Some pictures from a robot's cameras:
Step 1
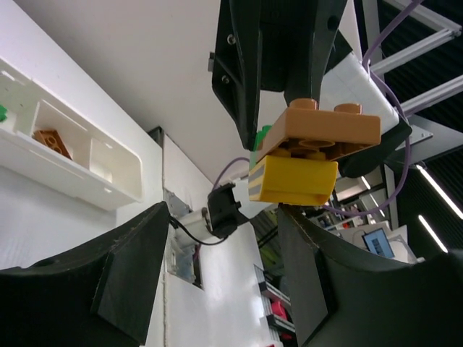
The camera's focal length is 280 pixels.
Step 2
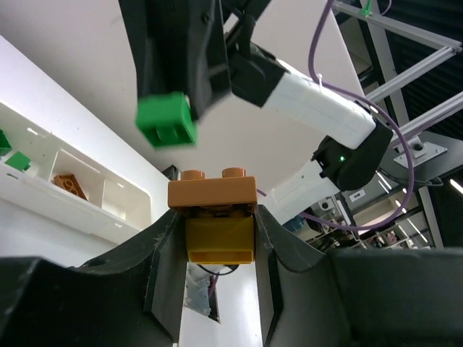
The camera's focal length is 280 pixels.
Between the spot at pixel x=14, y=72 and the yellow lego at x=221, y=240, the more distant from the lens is the spot at pixel x=14, y=72.
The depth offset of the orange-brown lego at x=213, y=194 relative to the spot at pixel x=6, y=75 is -36.8 cm.
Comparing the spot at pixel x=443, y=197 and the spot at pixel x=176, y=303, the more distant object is the spot at pixel x=443, y=197.
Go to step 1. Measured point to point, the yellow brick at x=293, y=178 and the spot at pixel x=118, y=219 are 41.4 cm apart.
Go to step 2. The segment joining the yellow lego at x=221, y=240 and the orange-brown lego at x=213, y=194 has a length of 2.0 cm.
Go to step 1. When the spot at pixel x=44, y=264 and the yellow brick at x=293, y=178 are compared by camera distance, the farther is the yellow brick at x=293, y=178.
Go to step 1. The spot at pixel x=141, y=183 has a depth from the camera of 46.4 cm.
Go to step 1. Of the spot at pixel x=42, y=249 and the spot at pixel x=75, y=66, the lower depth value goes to the spot at pixel x=42, y=249.
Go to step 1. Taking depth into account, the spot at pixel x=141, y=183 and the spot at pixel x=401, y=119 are 41.5 cm apart.
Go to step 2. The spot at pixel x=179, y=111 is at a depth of 17.4 cm.
